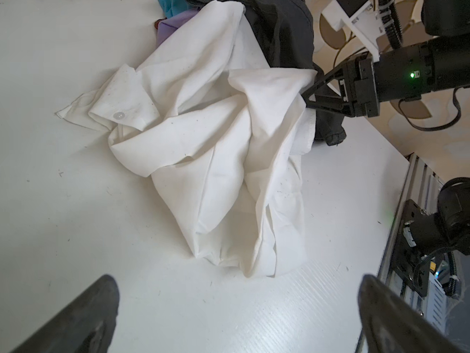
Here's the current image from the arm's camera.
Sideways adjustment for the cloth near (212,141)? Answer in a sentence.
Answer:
The lateral move that lines the hand up with the cloth near (212,141) is 2.8 cm left.
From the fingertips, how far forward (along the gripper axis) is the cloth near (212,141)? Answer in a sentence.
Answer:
The approach depth from the fingertips to the cloth near (212,141) is about 19.8 cm.
